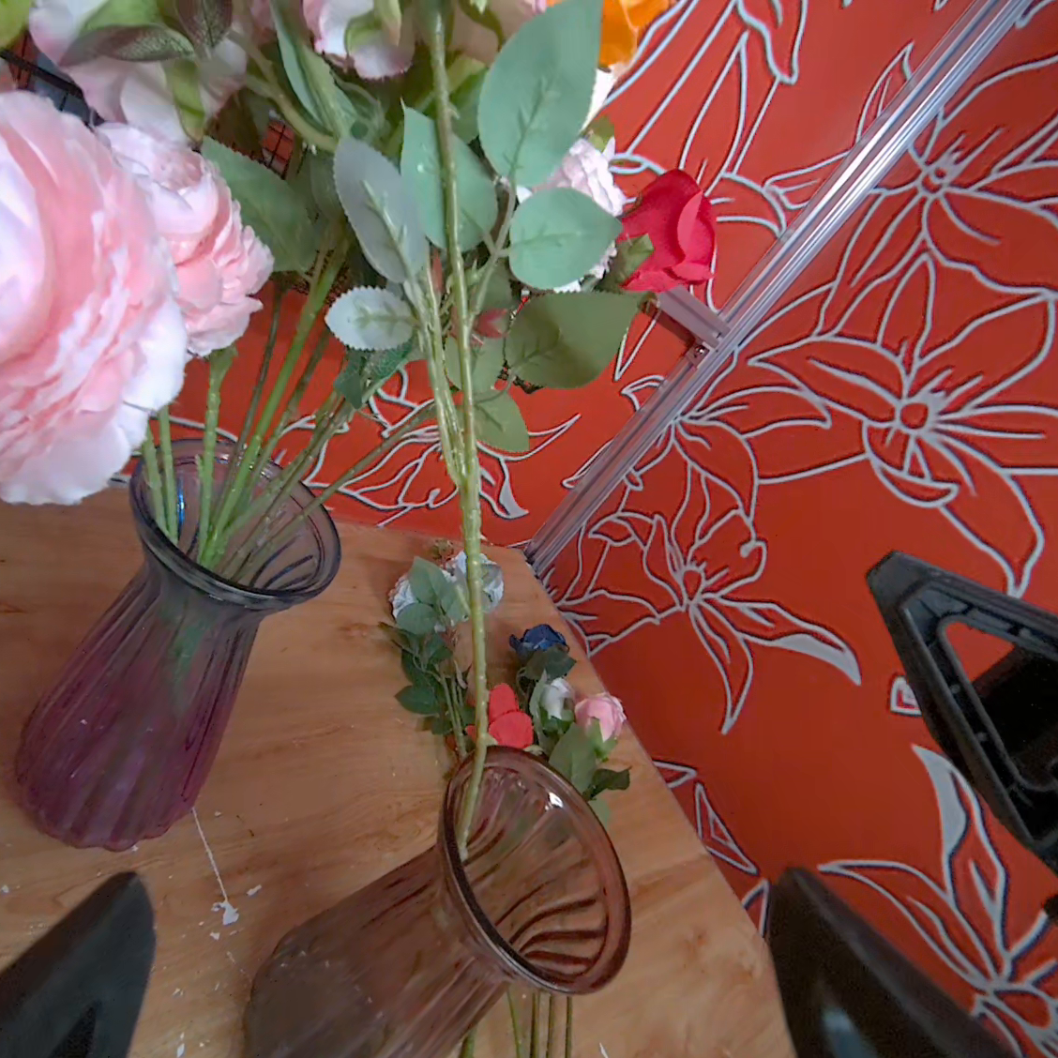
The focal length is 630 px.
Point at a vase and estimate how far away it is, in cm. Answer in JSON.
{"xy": [388, 974], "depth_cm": 28.3}
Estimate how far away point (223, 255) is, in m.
0.20
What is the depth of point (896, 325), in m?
0.70
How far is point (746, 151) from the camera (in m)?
0.66
